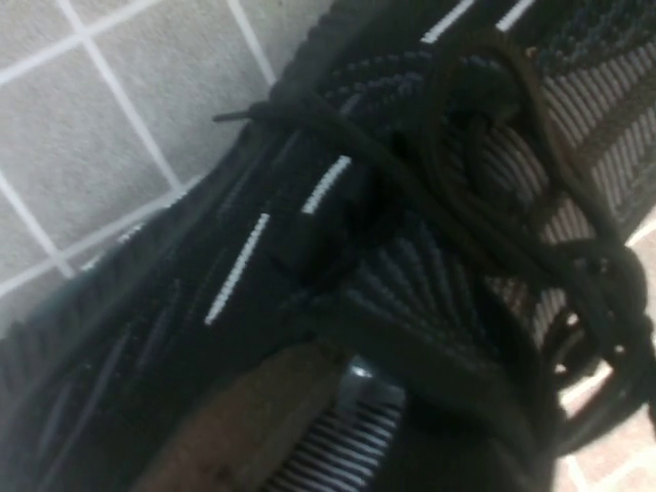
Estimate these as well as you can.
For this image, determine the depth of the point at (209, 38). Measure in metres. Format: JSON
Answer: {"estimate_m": 0.173}
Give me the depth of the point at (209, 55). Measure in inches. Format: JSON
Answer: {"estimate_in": 6.9}
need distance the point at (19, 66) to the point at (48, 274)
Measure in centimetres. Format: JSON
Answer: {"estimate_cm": 5.7}
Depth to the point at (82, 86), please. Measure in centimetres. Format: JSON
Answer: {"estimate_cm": 16.8}
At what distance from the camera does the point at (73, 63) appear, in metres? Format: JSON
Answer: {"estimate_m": 0.166}
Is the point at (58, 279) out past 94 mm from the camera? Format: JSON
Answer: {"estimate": true}
